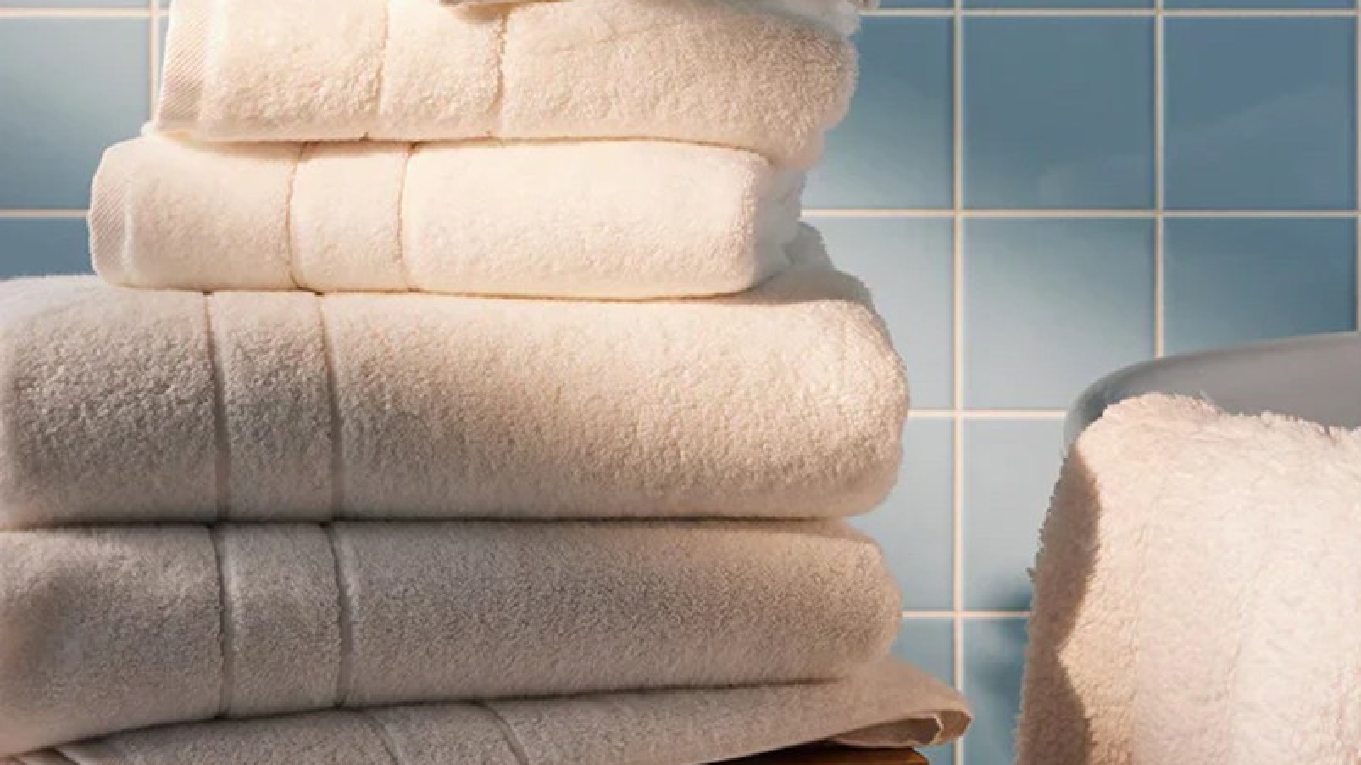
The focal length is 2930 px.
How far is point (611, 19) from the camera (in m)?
1.294
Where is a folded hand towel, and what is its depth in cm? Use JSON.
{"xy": [443, 217], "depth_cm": 128.2}
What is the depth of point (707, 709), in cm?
127.2
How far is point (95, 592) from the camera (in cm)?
121.6
